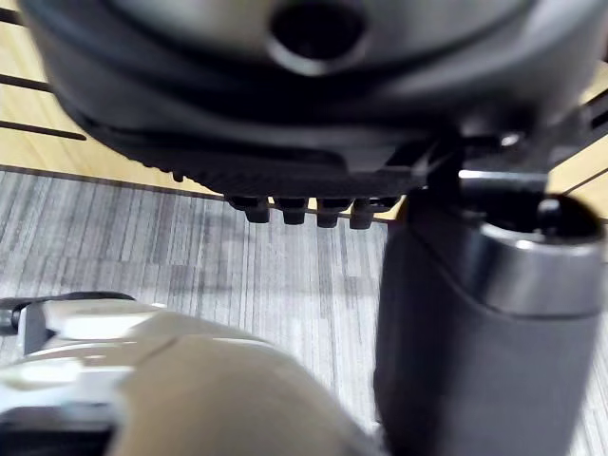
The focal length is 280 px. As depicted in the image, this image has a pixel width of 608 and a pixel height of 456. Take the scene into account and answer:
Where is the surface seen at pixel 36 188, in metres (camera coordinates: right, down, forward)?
(-0.580, -0.118, 0.590)

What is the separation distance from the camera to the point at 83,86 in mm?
46

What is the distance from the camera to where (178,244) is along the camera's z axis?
657mm

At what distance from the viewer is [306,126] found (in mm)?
49

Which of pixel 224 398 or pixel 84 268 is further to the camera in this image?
pixel 84 268

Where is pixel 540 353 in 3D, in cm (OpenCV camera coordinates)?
(3.3, 1.6, 4.2)

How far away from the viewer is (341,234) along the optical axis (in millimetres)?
796

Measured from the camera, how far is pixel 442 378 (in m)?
0.047

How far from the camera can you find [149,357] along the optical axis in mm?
95

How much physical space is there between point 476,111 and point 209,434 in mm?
86

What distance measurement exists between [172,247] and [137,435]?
25.65 inches

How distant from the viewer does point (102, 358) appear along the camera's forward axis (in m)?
0.096

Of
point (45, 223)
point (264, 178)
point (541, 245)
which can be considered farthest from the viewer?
point (45, 223)

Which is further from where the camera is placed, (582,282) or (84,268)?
(84,268)

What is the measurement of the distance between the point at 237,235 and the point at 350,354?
0.410m

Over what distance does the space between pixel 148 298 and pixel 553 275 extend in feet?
2.289

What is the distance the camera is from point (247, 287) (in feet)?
2.236

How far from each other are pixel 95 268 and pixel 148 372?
653mm

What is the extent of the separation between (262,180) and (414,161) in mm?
35

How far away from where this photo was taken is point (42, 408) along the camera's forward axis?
2.96 inches

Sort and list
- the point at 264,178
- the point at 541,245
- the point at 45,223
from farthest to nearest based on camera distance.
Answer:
1. the point at 45,223
2. the point at 264,178
3. the point at 541,245

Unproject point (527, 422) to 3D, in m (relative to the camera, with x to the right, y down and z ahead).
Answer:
(0.035, 0.029, 0.046)

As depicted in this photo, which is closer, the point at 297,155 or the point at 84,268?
the point at 297,155
